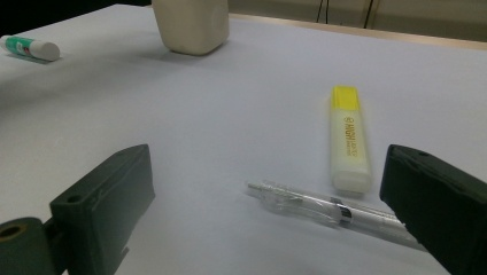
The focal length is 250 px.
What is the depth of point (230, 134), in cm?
21.2
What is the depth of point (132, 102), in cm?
26.0
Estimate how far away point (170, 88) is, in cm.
27.8
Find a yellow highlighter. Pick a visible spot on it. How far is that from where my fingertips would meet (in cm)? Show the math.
Where the fingertips would meet: pixel (262, 151), depth ≈ 11.2 cm
Yellow highlighter: pixel (349, 138), depth ≈ 17.9 cm
Forward = object depth − fingertip depth = 17.9 − 11.2 = 6.7 cm
Right of the fingertips ≈ 6.8 cm
Down from the fingertips ≈ -0.6 cm
Distance = √(forward² + right² + down²) = √(6.7² + 6.8² + (-0.6)²) = 9.6 cm
